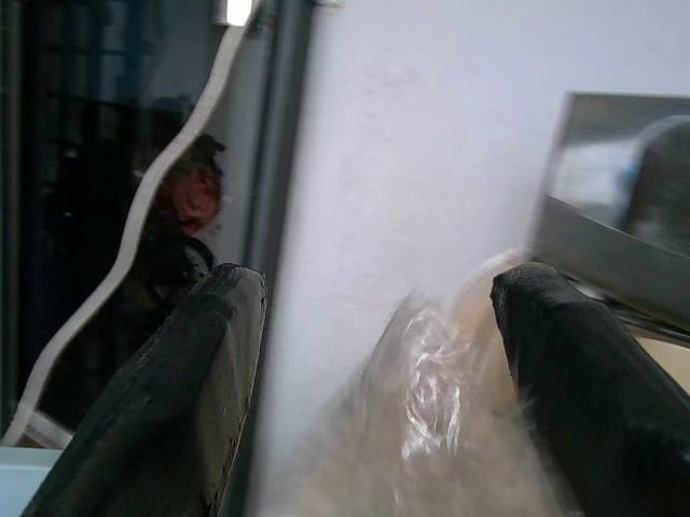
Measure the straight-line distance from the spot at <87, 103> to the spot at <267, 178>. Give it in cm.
49.6 cm
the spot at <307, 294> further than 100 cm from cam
No
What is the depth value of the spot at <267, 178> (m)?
0.612 m
